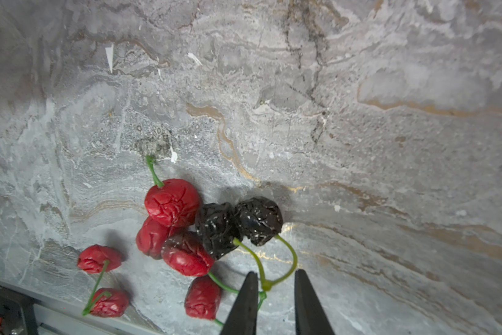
Only counting the approach direction, the green stem near (265, 285) is forward of the fingertip plane by 1 in.
For the jaws to point directly at the green stem near (265, 285), the camera frame direction is down.
